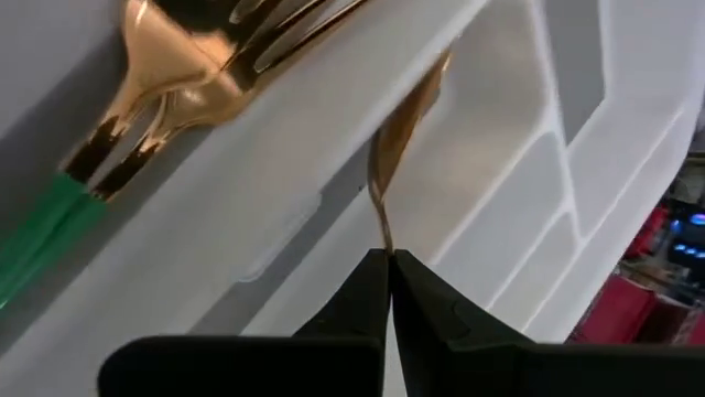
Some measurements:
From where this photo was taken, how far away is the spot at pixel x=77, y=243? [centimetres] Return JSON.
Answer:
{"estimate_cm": 9.0}
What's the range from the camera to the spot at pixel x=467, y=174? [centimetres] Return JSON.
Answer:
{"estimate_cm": 13.8}
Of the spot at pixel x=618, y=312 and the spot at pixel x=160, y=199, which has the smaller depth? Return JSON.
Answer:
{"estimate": "spot at pixel x=160, y=199"}
